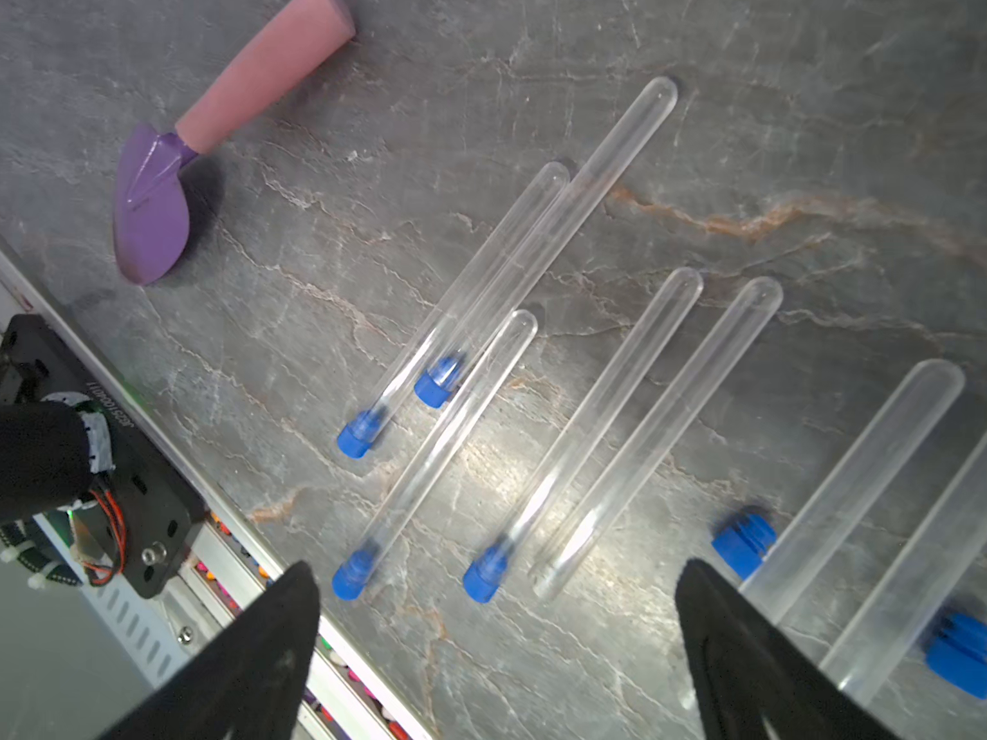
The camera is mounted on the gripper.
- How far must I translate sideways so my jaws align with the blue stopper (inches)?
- 0.3 in left
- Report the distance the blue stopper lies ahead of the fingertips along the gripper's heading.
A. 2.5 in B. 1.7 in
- A.
